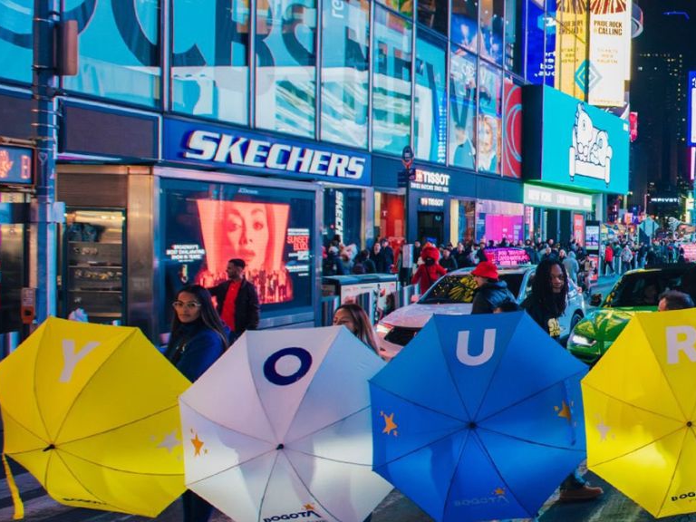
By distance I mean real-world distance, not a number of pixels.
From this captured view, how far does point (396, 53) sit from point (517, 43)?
13851mm

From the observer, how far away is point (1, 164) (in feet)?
31.1

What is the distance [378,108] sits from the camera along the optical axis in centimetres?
2614

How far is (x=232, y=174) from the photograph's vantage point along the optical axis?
16738 millimetres

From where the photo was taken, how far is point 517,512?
4.25 m

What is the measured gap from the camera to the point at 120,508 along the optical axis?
4.68 metres

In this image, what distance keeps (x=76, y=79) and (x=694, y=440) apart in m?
12.8

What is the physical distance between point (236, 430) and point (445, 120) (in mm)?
27192

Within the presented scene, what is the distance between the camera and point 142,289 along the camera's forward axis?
48.9ft

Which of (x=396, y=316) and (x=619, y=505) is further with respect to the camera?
(x=396, y=316)

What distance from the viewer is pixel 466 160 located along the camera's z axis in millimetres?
32946

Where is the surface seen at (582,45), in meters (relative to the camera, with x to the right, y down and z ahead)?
(12.94, -11.89, 48.65)

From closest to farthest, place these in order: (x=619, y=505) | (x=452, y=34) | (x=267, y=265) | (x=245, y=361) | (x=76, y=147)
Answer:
(x=245, y=361), (x=619, y=505), (x=76, y=147), (x=267, y=265), (x=452, y=34)

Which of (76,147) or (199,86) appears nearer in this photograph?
(76,147)

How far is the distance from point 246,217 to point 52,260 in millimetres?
7079

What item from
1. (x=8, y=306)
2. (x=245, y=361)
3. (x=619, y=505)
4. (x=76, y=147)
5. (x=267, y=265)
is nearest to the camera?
(x=245, y=361)

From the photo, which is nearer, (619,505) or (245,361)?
(245,361)

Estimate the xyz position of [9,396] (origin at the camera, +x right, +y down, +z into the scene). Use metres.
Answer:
(-1.81, 0.72, 4.83)

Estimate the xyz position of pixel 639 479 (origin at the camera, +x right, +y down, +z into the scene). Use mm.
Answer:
(1487, 1117, 4484)

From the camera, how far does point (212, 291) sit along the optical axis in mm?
11240

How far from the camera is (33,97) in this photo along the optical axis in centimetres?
1004

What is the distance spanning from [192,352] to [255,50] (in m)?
14.8

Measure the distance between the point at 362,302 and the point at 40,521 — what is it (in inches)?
451
